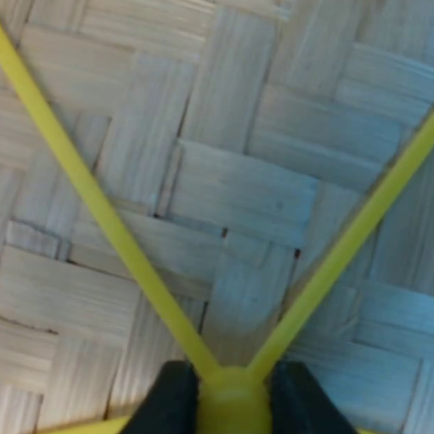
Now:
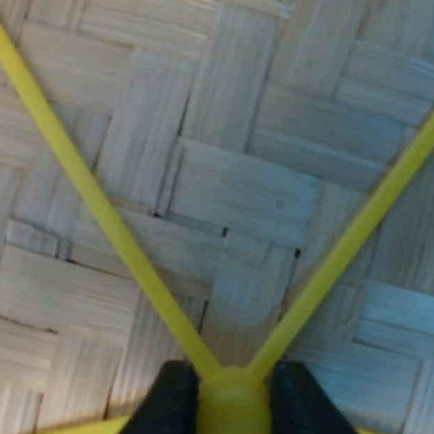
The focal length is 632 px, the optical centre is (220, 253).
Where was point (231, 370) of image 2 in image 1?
moved
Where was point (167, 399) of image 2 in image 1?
on the gripper
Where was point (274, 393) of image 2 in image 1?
on the gripper
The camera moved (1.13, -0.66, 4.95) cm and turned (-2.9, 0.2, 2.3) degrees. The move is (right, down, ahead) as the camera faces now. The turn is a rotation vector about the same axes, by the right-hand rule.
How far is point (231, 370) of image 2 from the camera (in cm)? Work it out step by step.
Same point in image 1: it moved, so can't triangulate
Depth by eye ~ 11.6 cm
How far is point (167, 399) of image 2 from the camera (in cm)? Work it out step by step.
Same point in image 1: it moves with the camera, so can't triangulate
Depth by eye ~ 9.8 cm
